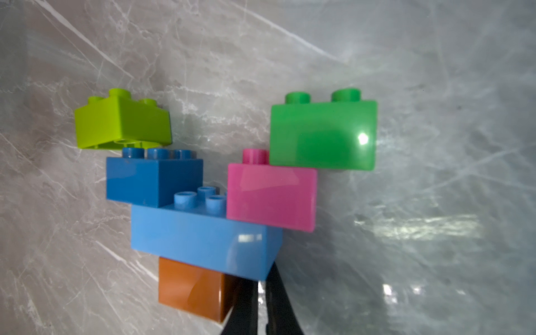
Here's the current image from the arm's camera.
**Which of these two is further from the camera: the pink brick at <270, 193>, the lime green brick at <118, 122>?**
the lime green brick

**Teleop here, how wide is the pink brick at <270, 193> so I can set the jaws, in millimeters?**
19 mm

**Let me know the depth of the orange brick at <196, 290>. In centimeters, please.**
7.5 cm

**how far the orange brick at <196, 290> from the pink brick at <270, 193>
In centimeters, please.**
4.9 cm

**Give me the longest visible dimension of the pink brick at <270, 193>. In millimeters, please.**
31 mm

